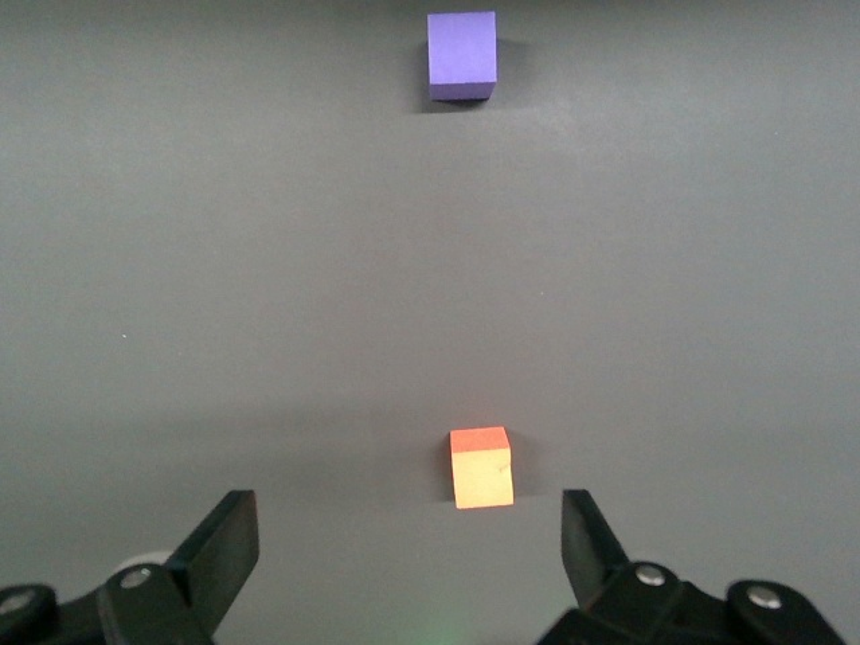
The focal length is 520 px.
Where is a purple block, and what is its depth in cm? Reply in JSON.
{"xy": [461, 39], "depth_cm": 46.5}
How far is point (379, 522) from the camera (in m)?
0.61
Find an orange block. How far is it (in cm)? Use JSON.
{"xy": [479, 449], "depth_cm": 54.1}
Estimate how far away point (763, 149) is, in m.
0.54
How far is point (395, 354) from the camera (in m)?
0.57
